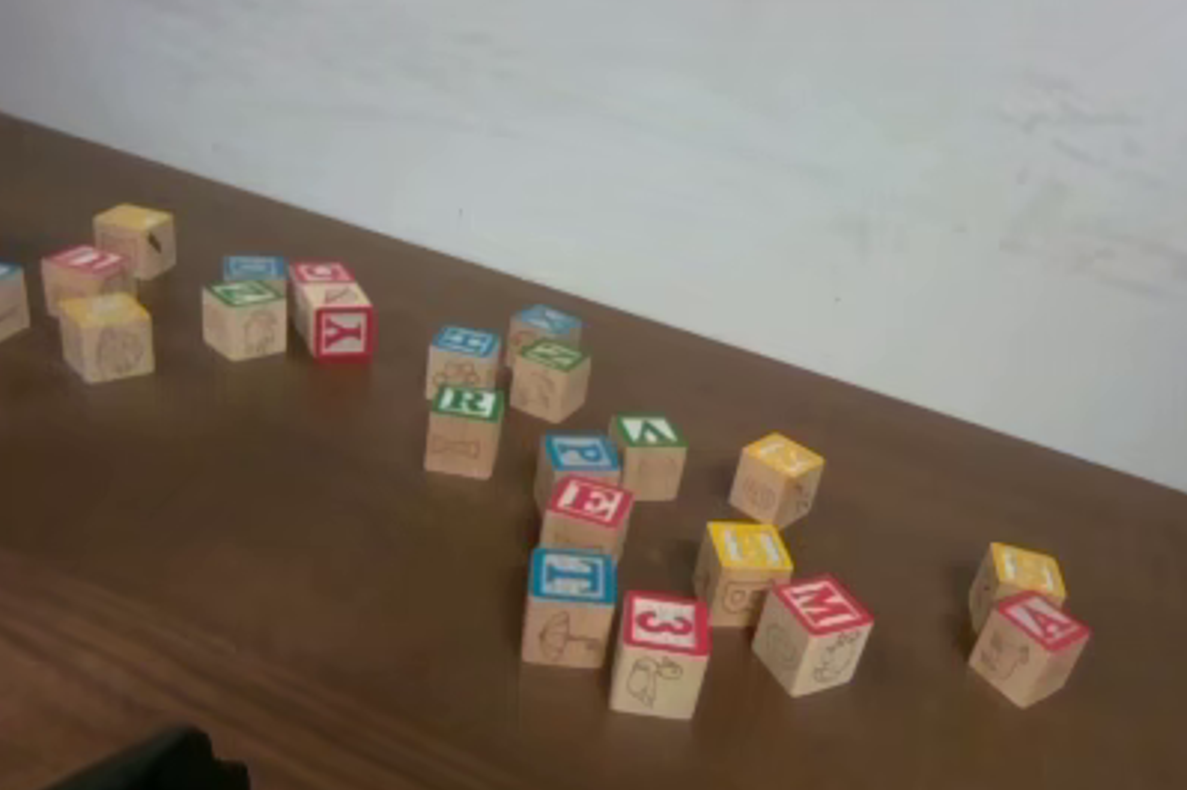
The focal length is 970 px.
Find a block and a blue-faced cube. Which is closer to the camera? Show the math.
Block: at (663, 642), depth ≈ 33.0 cm
Blue-faced cube: at (463, 350), depth ≈ 48.8 cm
Compare the depths: 33.0 < 48.8
Answer: block
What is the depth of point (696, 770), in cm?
32.5
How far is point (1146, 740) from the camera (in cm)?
38.9
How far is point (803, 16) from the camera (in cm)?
55.2
